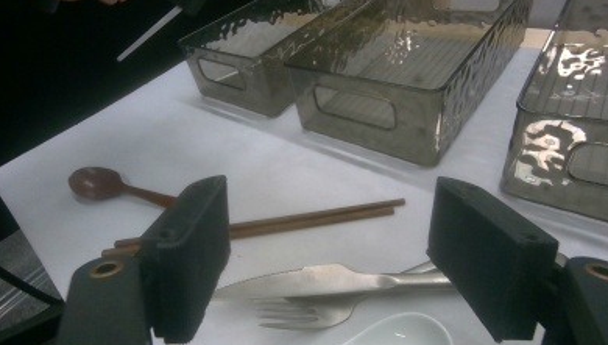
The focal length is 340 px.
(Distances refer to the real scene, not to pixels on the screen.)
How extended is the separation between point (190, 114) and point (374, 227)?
299 mm

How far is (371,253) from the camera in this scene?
0.243 metres

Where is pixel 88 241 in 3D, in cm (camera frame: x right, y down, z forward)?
(-20.1, 6.4, 31.0)

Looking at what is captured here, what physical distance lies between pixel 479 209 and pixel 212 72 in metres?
0.395

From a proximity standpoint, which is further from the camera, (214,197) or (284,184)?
(284,184)

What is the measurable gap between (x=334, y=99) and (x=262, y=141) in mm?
93

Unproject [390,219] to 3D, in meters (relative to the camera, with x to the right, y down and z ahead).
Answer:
(0.066, 0.036, 0.261)

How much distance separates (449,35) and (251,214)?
356 millimetres

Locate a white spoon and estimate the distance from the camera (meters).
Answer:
(390,339), 0.189 meters

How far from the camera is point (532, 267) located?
67mm

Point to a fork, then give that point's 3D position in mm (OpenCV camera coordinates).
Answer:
(296, 311), at (-5, 90, 220)

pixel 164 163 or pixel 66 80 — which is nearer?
pixel 164 163

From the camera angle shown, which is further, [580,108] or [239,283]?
[580,108]

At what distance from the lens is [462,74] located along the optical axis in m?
0.262

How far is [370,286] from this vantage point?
8.33 inches

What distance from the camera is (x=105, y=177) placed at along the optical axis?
0.346 meters

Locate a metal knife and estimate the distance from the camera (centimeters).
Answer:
[335,281], 21.7 centimeters

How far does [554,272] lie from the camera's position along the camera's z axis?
67mm

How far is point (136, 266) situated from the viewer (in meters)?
0.065

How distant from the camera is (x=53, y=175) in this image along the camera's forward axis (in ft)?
1.329
